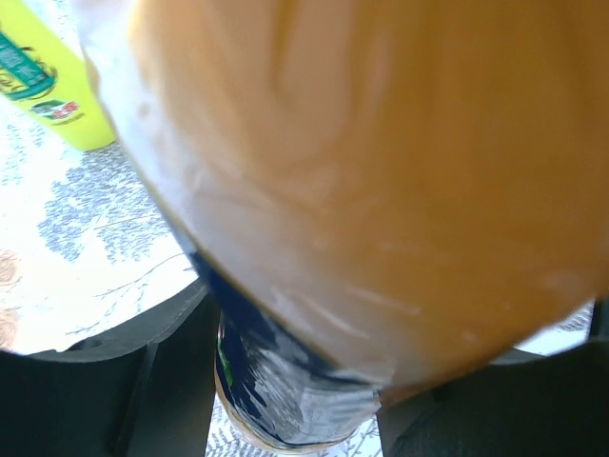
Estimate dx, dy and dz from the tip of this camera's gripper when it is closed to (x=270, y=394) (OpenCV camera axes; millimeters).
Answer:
(-6, 25, -52)

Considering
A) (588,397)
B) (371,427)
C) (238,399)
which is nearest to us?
(588,397)

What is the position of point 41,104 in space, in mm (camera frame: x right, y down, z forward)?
(-138, -69, 199)

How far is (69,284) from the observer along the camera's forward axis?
0.764 feet

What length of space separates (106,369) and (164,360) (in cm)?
2.4

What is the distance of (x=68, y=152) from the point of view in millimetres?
252

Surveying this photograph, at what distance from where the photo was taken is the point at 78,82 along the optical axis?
20.3 centimetres

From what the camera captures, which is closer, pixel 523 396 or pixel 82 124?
pixel 523 396

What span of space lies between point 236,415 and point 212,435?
10.4 cm

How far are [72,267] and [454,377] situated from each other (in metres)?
0.243

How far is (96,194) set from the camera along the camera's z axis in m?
0.244

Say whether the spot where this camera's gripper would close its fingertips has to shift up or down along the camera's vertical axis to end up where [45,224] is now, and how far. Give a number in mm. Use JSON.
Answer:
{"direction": "up", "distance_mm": 23}

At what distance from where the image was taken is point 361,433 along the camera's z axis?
0.203 m

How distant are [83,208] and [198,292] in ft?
0.565

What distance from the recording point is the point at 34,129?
0.845 feet

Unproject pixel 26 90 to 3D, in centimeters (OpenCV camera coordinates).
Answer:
(-13.8, -7.2, 18.7)

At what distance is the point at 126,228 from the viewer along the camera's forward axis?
238mm

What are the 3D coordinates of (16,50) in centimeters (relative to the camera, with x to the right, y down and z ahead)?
(-12.8, -8.3, 16.8)

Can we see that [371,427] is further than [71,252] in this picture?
No

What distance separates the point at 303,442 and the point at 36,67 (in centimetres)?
20.5

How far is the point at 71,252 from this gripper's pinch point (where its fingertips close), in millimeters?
168

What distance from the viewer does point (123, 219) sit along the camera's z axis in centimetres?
23.9

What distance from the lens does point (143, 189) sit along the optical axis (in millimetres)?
243

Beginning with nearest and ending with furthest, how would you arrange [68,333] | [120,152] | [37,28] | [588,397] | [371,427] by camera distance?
1. [588,397]
2. [37,28]
3. [371,427]
4. [68,333]
5. [120,152]

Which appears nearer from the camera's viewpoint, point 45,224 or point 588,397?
point 588,397

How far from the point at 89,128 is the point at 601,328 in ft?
1.063

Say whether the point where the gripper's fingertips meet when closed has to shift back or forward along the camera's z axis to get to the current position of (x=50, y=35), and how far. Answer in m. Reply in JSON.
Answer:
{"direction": "forward", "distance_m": 0.033}
